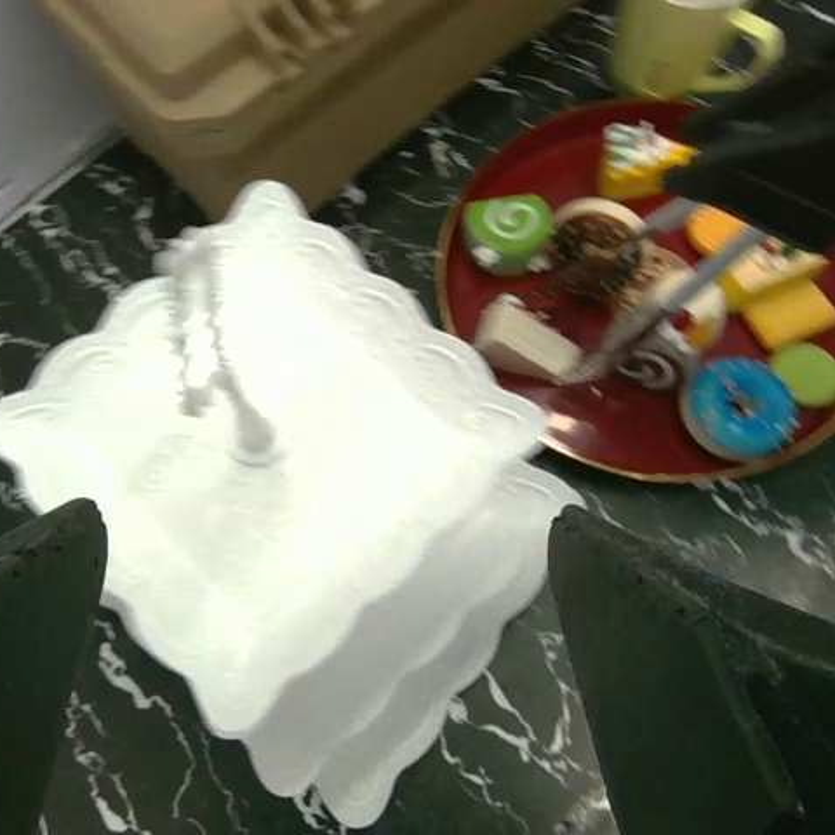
(1) Quick one, camera's view: which side of the blue donut is farther from the gripper, left or right?
Solution: Right
(2) Does moving the blue donut to the image centre require decreasing its x-coordinate?
Solution: Yes
